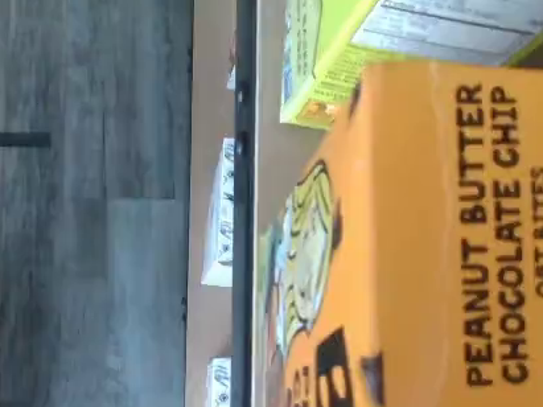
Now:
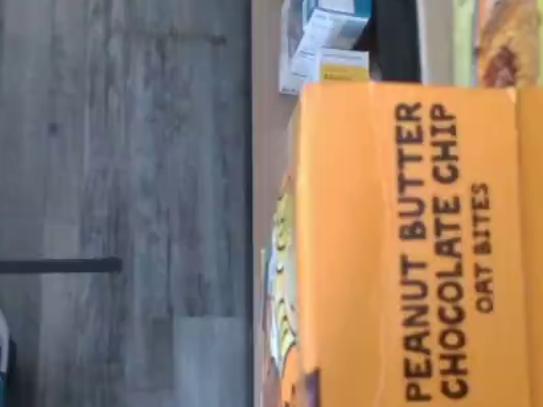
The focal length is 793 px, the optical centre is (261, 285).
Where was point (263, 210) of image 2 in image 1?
[203, 81]
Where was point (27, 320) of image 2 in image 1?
out of view
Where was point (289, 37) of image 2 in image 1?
out of view
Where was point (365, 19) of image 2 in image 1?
out of view
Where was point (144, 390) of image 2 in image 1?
[75, 275]
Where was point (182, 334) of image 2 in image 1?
[117, 217]
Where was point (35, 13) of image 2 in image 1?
out of view
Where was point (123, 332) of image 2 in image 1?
[52, 213]
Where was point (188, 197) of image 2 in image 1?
[126, 67]
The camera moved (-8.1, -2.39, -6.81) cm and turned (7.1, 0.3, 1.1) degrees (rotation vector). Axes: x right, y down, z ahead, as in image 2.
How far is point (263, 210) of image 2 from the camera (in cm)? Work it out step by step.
Same point in image 1: (203, 81)
Lens distortion: small
Corrected for the turn = (203, 81) rotated by (-7.1, -0.3, -1.1) degrees = (197, 184)
Disparity in x = 197 - 263 = -66 px
Pixels from centre = 197 - 261 = -64 px
Depth = (focal length × move right - pixels from centre × move ahead) / disparity = (793 × (-8.1) - (-64) × (-6.81)) / (-66) = (-6423.3 - 435.84) / (-66) = -6859.14 / (-66) = 103.9 cm
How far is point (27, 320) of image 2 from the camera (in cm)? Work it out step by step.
Same point in image 1: out of view, so can't triangulate
Depth ≈ 104.1 cm
